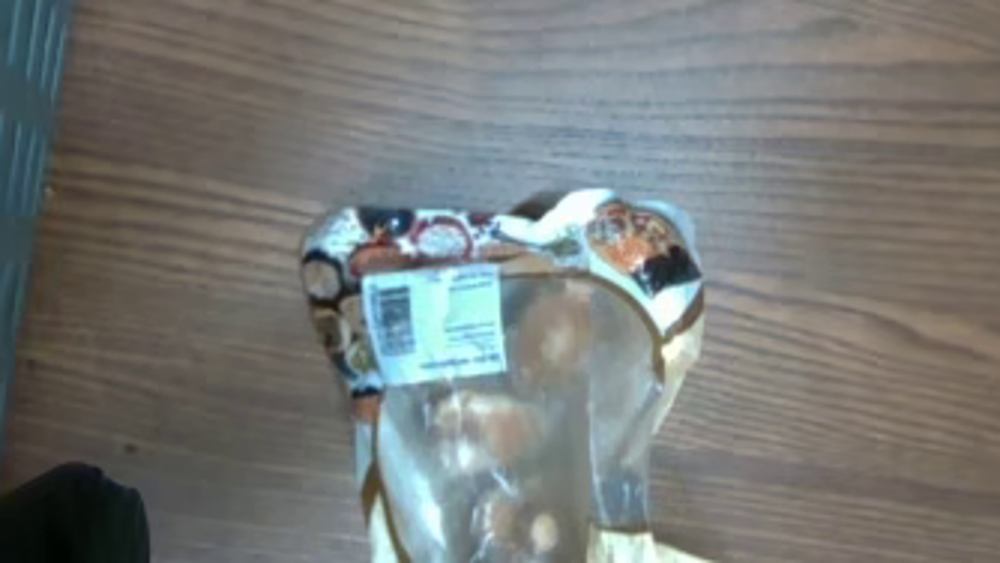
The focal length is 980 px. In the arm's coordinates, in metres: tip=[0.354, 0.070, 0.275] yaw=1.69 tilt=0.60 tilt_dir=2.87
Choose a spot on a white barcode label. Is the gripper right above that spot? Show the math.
White barcode label: at (432, 309)
Going straight down, the gripper lands at: (402, 343)
Gap right in the picture ≈ 0.010 m
Gap up in the picture ≈ 0.012 m
Picture right, in the arm's axes = (cos(yaw), sin(yaw)) = (cos(1.69), sin(1.69)) = (-0.119, 0.993)
Picture up, in the arm's axes = (-sin(yaw), cos(yaw)) = (-0.993, -0.119)
Move = gap right × picture right + gap up × picture up = 0.010 × (-0.119, 0.993) + 0.012 × (-0.993, -0.119) = (-0.013, 0.009) m
Goal = tip + move = (0.354, 0.070) + (-0.013, 0.009) = (0.341, 0.079) m
Length of the move = √((-0.013)² + 0.009²) = 0.016 m
Lined up (within 0.02 m)? 0.016 < 0.02, so yes
